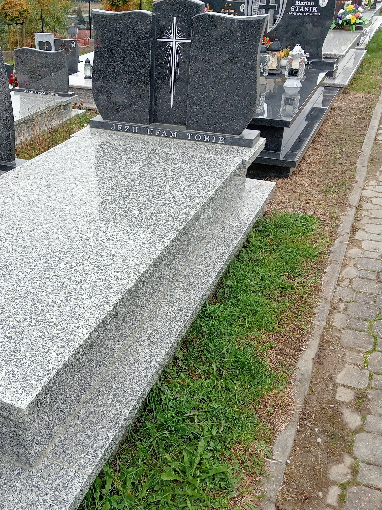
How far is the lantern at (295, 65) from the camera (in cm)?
410.2
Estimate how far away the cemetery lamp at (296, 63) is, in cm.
410.2
